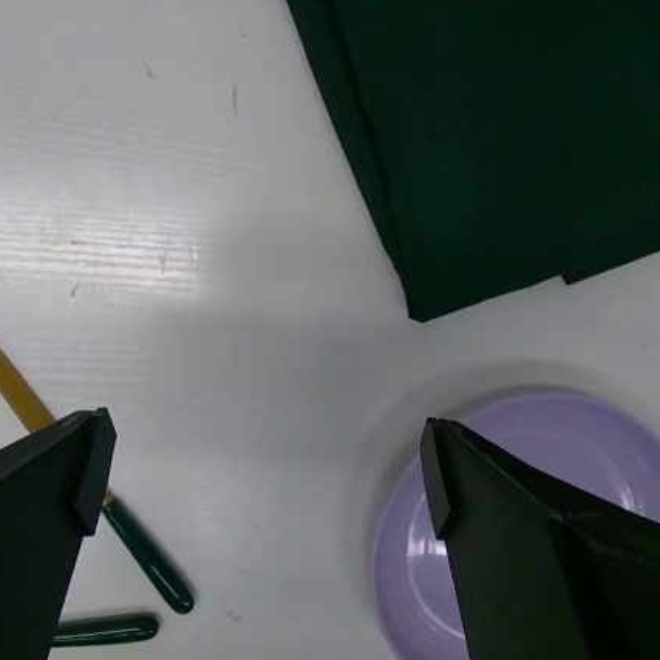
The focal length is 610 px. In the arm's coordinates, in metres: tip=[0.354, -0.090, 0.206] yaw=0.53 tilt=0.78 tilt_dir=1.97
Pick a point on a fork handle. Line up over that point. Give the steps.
Fork handle: at (107, 628)
Going straight down, the gripper lands at: (234, 352)
Gap right in the image ≈ -0.075 m
Gap up in the image ≈ -0.160 m
Image right, in the arm's axes = (cos(yaw), sin(yaw)) = (cos(0.53), sin(0.53)) = (0.863, 0.506)
Image up, in the arm's axes = (-sin(yaw), cos(yaw)) = (-0.506, 0.863)
Move = gap right * image right + gap up * image up = -0.075 * (0.863, 0.506) + (-0.160) * (-0.506, 0.863) = (0.016, -0.176) m
New position = tip + move = (0.354, -0.090) + (0.016, -0.176) = (0.370, -0.266) m
Length of the move = sqrt(0.016^2 + (-0.176)^2) = 0.177 m
Lined up before moving (within 0.02 m)? 0.177 >= 0.02, so no
